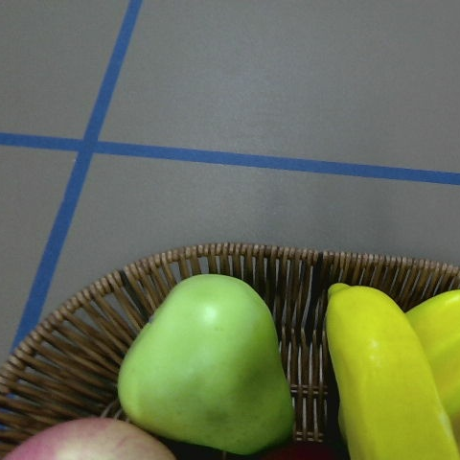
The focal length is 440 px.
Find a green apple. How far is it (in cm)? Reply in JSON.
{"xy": [202, 379], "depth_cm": 18.0}
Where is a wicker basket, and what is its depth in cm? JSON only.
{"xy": [57, 379], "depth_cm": 21.5}
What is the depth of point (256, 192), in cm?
29.9
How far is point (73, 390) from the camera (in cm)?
21.9
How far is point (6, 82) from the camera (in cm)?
31.8
